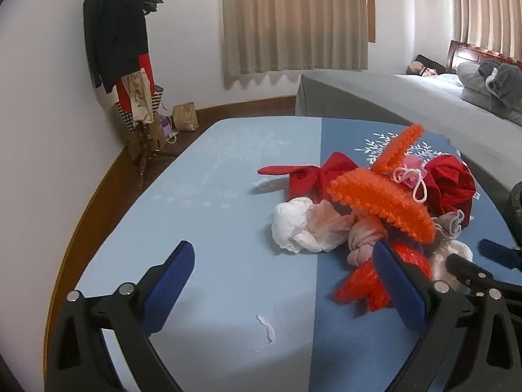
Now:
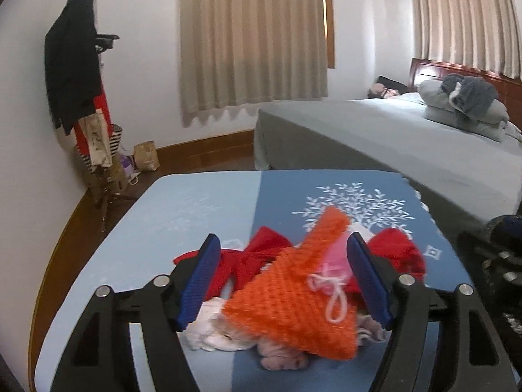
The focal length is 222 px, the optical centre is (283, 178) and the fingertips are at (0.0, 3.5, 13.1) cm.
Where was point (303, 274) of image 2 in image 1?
[387, 170]
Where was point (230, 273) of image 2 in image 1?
[315, 181]
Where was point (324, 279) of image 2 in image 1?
[408, 170]
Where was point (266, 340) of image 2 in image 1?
[360, 226]
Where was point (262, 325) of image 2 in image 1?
[364, 201]
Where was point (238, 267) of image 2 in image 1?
[321, 177]
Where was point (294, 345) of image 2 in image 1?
[390, 219]
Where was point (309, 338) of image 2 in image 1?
[402, 212]
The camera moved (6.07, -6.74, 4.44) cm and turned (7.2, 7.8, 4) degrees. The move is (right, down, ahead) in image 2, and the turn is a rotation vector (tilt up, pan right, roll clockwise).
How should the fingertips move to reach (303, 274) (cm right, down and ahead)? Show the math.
Same point in image 1: (387, 170)
Lens distortion: too large to triangulate
Depth ≈ 16.8 cm
Right of the camera ≈ 1.6 cm
Down from the camera ≈ 7.8 cm
From the fingertips = (right, down, depth) - fingertips = (1.6, 7.8, 16.8) - (0.0, 3.5, 13.1) = (1.6, 4.3, 3.7) cm
Is that point where the fingertips would close? no
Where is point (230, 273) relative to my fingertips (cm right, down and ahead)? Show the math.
Same point in image 1: (315, 181)
Lens distortion: too large to triangulate
Depth ≈ 22.4 cm
Right of the camera ≈ -5.9 cm
Down from the camera ≈ 10.5 cm
From the fingertips = (right, down, depth) - fingertips = (-5.9, 10.5, 22.4) - (0.0, 3.5, 13.1) = (-5.9, 7.0, 9.3) cm
Is that point where the fingertips would close? no
